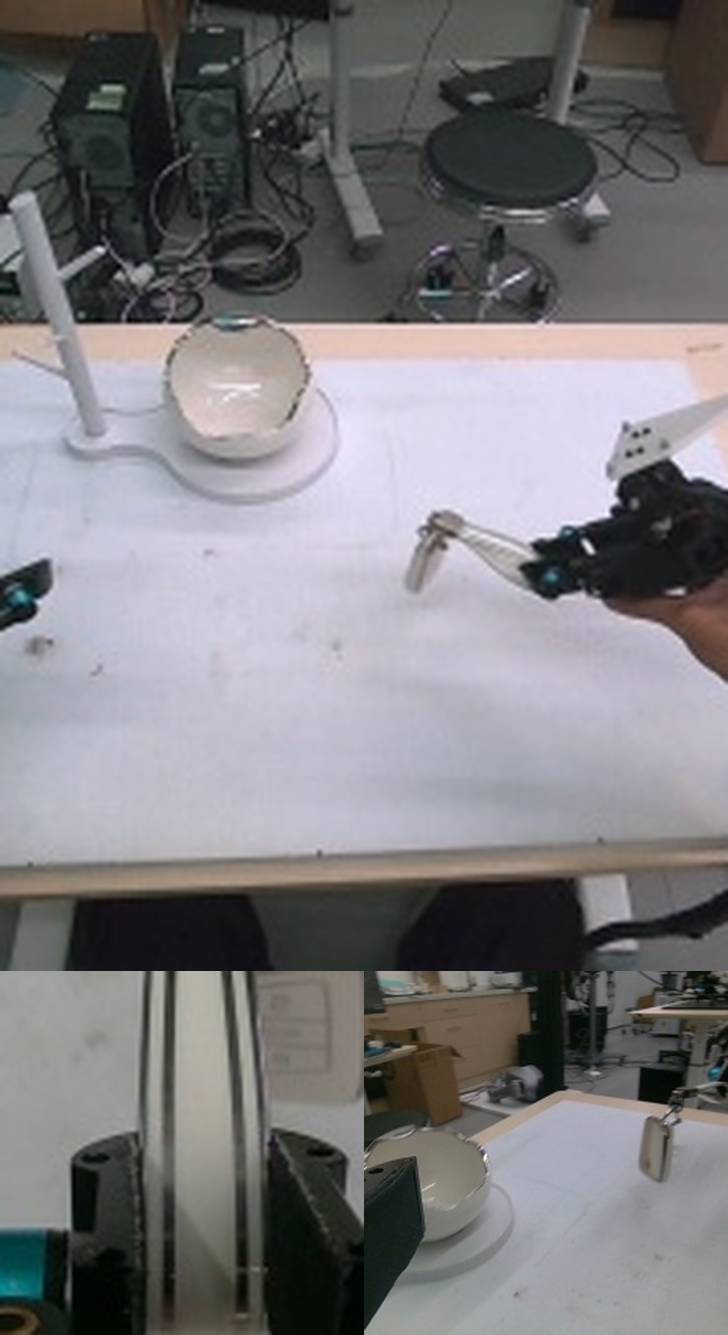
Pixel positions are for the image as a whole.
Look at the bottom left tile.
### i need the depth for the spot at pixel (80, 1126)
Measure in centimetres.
about 26.6 cm

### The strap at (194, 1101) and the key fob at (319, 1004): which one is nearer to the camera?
the strap

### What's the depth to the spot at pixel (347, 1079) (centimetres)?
about 18.1 cm

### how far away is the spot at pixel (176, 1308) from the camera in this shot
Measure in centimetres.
about 9.3 cm

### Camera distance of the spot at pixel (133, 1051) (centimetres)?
about 27.8 cm

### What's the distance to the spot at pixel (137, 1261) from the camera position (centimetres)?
about 7.9 cm

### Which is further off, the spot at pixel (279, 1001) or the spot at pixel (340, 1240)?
the spot at pixel (279, 1001)

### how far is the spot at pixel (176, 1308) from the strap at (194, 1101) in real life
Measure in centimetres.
about 2.5 cm

